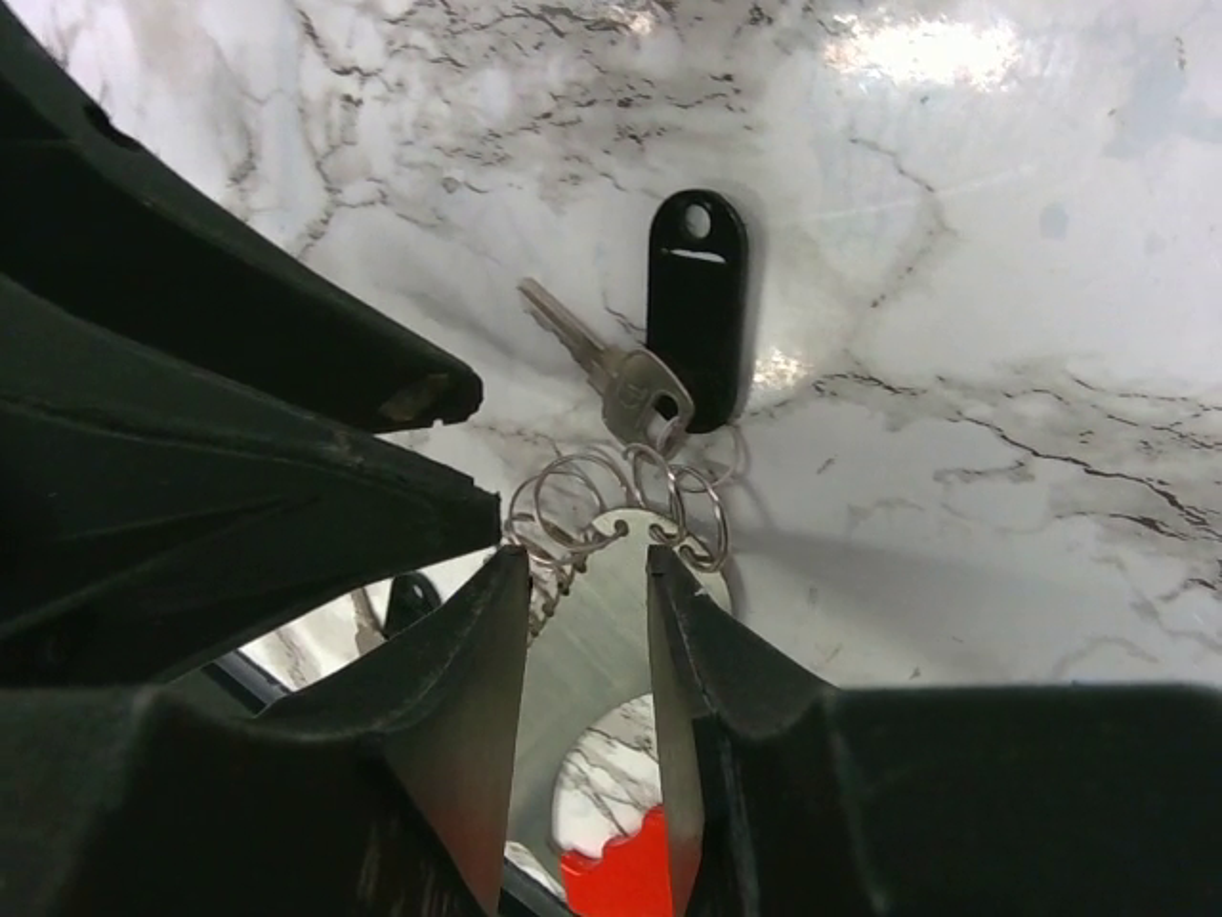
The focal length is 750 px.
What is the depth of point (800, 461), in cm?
15.0
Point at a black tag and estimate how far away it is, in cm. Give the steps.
Pixel: (697, 234)
Opposite edges: (692, 430), (700, 190)
Size in pixels = √((700 - 692)² + (430 - 190)²) = 240 px
Real size ≈ 4.7 cm
Depth = focal length · real size / size in pixels = 750 · 4.7 / 240 = 14.7 cm
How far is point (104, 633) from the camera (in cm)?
12.1
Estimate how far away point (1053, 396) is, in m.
0.121
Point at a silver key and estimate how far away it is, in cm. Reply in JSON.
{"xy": [634, 381], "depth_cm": 16.2}
